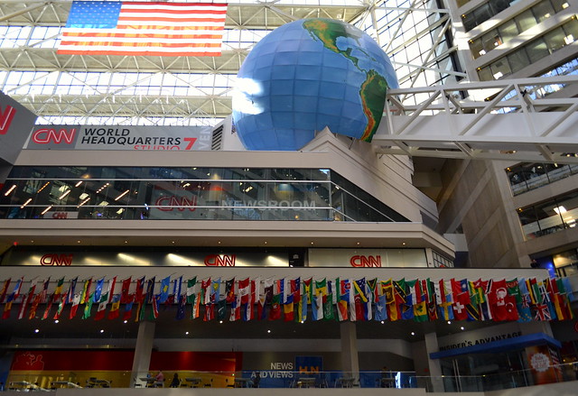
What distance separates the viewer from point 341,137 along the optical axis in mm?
24953

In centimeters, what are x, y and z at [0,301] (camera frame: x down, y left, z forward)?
(468, 1299, 1942)

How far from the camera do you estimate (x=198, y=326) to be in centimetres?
2220

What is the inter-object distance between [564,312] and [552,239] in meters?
7.92

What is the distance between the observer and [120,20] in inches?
1377

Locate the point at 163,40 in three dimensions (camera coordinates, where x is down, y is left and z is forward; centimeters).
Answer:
(-1286, 1018, 3509)

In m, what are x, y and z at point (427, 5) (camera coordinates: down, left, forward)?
(-19.86, -14.31, 44.53)

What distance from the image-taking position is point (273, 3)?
49500 mm

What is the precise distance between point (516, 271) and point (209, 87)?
1784 inches

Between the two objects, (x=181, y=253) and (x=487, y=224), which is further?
(x=487, y=224)

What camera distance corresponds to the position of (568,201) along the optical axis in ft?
88.3

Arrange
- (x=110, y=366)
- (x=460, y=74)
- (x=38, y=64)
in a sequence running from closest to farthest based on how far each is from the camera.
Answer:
(x=110, y=366) < (x=460, y=74) < (x=38, y=64)

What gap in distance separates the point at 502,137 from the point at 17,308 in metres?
22.7

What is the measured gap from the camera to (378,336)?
24078mm

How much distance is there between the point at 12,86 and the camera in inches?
2119

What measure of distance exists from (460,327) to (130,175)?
65.5ft

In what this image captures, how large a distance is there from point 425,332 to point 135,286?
1551 cm

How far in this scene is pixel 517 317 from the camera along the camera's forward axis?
19438 millimetres

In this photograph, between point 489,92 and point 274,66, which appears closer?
point 274,66

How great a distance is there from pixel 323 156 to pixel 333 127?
76.6 inches

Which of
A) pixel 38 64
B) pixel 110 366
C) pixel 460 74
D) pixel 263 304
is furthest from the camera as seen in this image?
pixel 38 64

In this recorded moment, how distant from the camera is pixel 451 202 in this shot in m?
39.8
